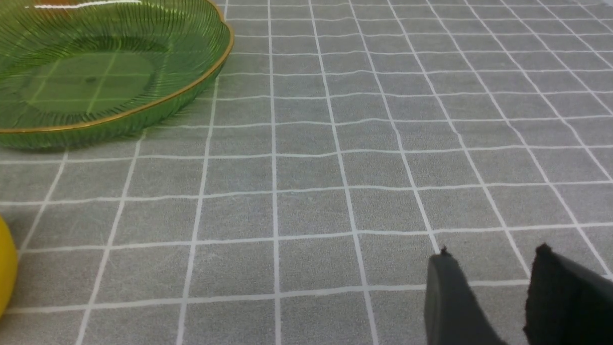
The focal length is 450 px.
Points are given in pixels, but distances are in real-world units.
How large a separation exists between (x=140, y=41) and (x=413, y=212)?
32.9cm

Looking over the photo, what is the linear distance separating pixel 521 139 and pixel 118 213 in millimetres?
311

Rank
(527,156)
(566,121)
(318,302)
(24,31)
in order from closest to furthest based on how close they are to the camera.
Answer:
(318,302) → (527,156) → (566,121) → (24,31)

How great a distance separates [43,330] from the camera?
24.0 centimetres

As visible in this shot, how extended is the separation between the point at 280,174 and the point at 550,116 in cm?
24.5

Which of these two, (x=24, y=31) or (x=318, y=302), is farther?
(x=24, y=31)

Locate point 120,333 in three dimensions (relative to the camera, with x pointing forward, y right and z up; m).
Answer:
(0.240, -0.097, -0.084)

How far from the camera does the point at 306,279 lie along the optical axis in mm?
265

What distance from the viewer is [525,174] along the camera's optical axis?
338 mm

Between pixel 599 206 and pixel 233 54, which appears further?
pixel 233 54

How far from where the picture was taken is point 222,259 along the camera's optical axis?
275 mm

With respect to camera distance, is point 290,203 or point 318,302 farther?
point 290,203

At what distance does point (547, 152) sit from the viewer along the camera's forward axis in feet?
1.172

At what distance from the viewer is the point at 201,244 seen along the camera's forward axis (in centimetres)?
28.4

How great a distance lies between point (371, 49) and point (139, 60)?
235 mm

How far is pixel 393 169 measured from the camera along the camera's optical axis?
33.9 centimetres

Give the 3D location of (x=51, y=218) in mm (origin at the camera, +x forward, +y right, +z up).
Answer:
(298, -163, -29)

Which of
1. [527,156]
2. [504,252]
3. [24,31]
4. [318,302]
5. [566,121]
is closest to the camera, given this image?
[318,302]

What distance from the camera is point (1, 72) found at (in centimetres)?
41.6

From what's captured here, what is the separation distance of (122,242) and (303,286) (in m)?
0.116

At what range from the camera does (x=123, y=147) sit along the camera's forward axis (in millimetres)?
351

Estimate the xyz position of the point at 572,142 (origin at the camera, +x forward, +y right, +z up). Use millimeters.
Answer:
(367, 215, 24)

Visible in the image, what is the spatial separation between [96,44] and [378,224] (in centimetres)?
34.5
